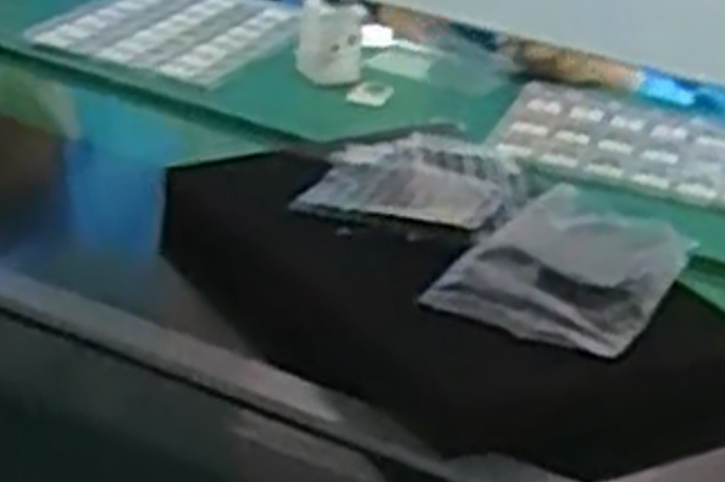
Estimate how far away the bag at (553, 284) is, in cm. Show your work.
Endpoints: (420, 301), (688, 244)
Physical span ≈ 20.1 cm
Apparent span = sqrt((688 - 420)^2 + (301 - 244)^2) = 274 px
Focal length ≈ 1440 px
Depth = focal length * physical span / apparent span = 1440 * 20.1 / 274 = 105.6 cm
